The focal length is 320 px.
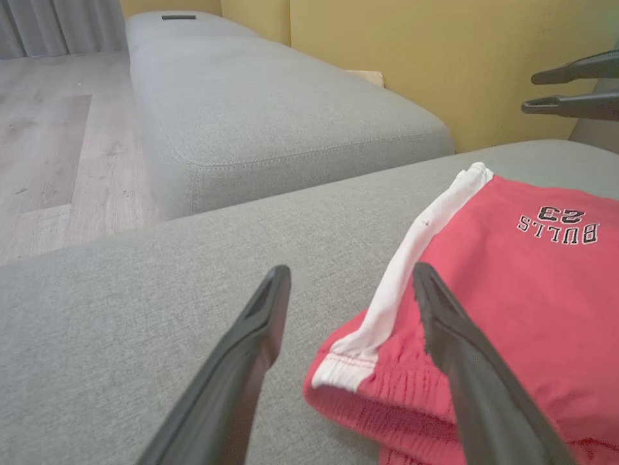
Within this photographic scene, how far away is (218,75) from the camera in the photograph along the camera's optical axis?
0.73m

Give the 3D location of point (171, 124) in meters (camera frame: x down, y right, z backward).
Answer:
(-0.181, -0.230, -0.568)

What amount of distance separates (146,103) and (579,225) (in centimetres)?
82.1

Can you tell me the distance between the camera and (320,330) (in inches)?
7.14

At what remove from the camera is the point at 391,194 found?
0.32 metres

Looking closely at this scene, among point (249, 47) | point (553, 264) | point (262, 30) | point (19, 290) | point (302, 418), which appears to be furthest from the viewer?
point (262, 30)

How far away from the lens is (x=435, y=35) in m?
0.69

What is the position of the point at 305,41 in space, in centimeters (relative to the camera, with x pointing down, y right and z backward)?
(-75.1, -1.1, -127.3)

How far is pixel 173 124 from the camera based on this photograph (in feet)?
1.86

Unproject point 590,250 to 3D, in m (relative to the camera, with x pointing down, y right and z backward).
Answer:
(0.012, 0.199, -0.196)

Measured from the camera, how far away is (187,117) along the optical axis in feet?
1.86

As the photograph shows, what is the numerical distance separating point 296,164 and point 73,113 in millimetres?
1636

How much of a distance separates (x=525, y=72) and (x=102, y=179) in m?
1.23

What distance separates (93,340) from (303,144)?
0.40 metres

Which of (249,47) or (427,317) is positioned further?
(249,47)

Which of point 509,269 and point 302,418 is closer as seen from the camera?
point 302,418

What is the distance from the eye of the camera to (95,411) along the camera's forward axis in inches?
6.00

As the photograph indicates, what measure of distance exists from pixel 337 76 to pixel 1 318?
2.606ft

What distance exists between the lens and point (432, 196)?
31.0cm

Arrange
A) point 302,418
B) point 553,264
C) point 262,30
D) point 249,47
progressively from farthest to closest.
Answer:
point 262,30 → point 249,47 → point 553,264 → point 302,418

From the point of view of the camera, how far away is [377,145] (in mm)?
558

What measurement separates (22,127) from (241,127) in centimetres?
151.7

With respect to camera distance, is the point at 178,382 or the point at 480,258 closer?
the point at 178,382
